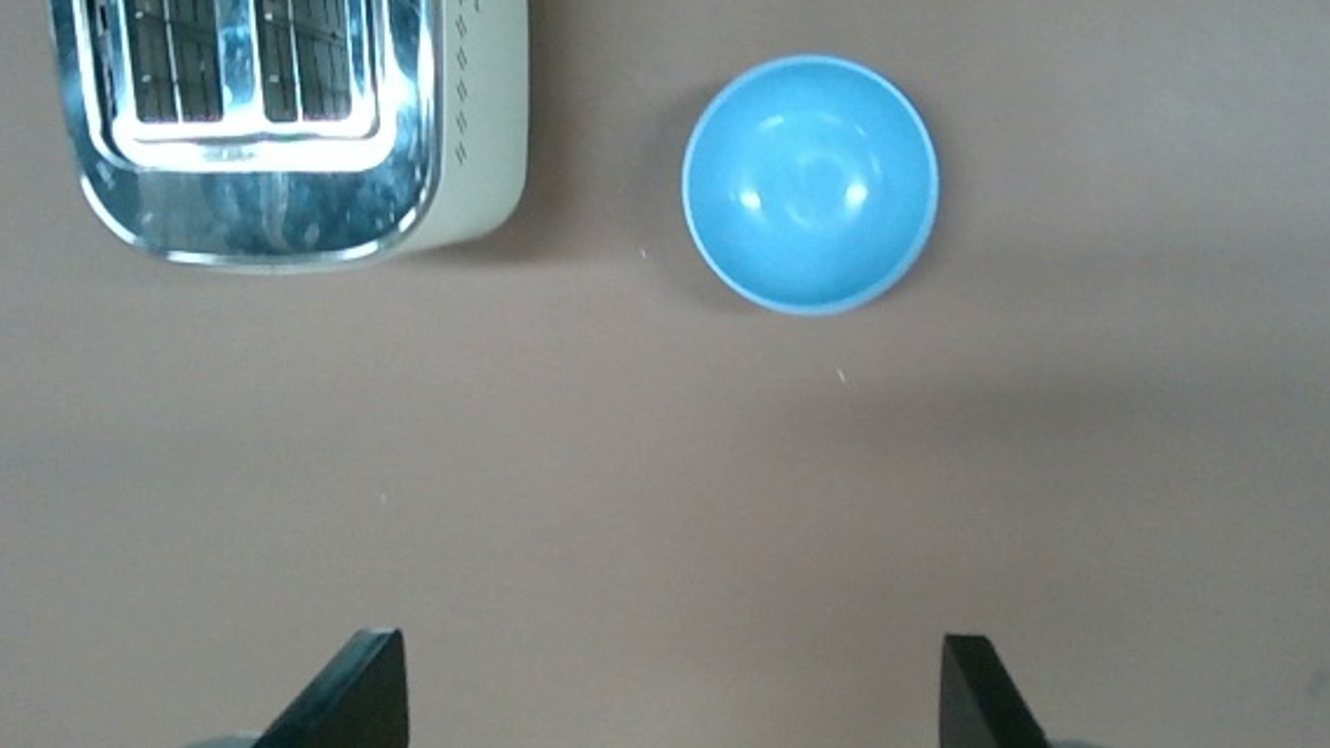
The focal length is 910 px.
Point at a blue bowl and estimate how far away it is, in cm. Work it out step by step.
Location: (808, 177)
Edge pixels: (810, 55), (810, 313)
Size in the image = 313 − 55 = 258 px
Physical size ≈ 13.7 cm
Distance = focal length × physical size / size in the image = 910 × 13.7 / 258 = 48.3 cm
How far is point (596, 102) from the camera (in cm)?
53.1
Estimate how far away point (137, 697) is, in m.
0.598
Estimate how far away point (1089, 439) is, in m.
0.560
